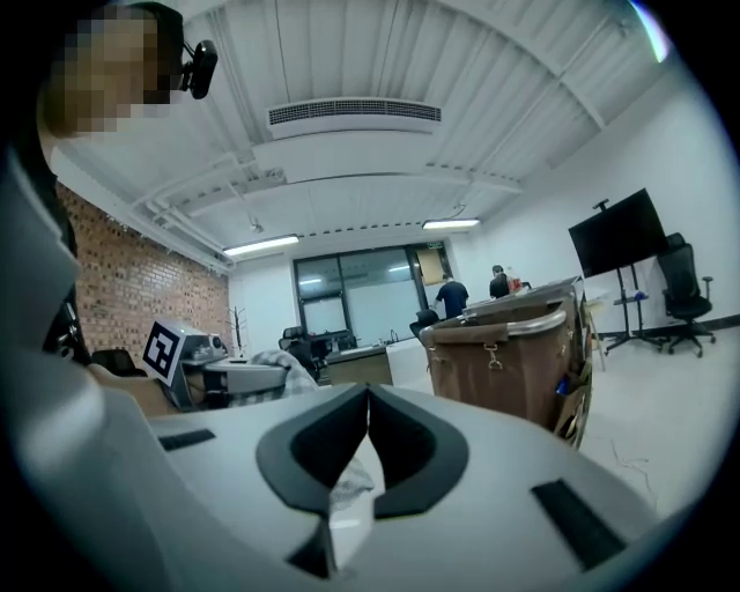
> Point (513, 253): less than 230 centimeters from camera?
No.
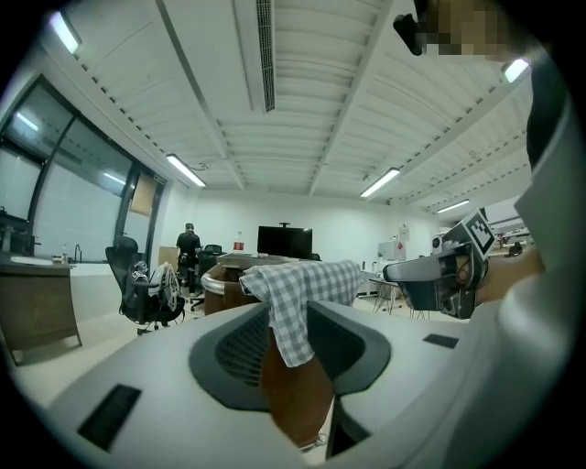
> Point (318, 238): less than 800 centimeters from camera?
Yes.
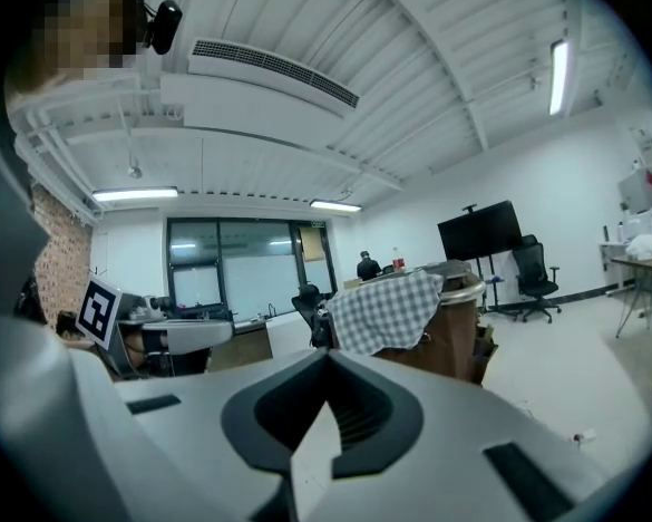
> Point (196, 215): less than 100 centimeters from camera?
No.
